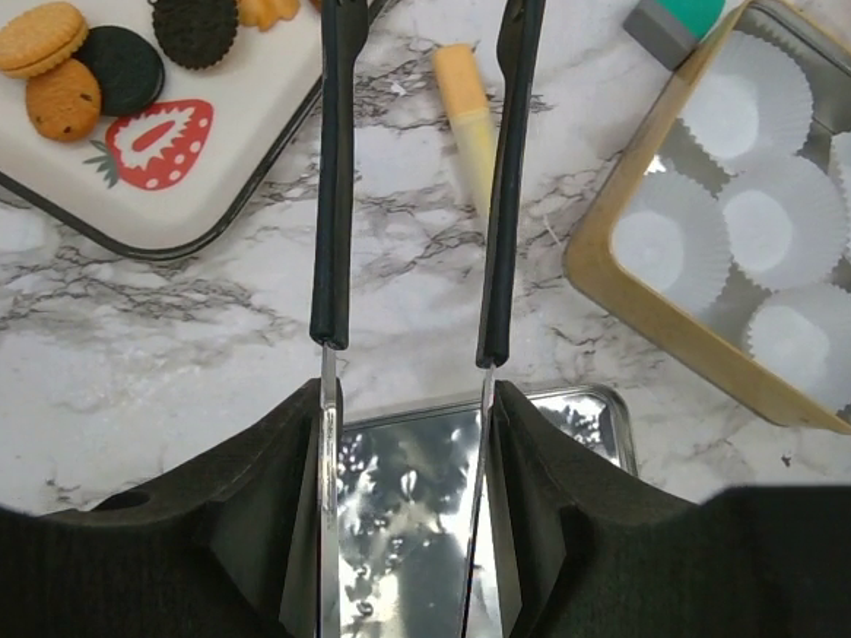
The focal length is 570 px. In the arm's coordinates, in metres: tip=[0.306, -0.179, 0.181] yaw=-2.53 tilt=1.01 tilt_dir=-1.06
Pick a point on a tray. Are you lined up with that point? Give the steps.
Tray: pixel (24, 145)
Going straight down, the gripper lands at: (378, 392)
Offset right in the image: about -0.183 m
Offset up in the image: about 0.126 m
Image right, in the arm's axes = (cos(yaw), sin(yaw)) = (cos(-2.53), sin(-2.53)) = (-0.819, -0.574)
Image up, in the arm's axes = (-sin(yaw), cos(yaw)) = (0.574, -0.819)
Move = offset right * image right + offset up * image up = -0.183 * (-0.819, -0.574) + 0.126 * (0.574, -0.819) = (0.222, 0.002) m
Goal = tip + move = (0.306, -0.179) + (0.222, 0.002) = (0.528, -0.177) m
Distance to move = sqrt(0.222^2 + 0.002^2) = 0.222 m
Lined up (within 0.02 m)? 0.222 >= 0.02, so no
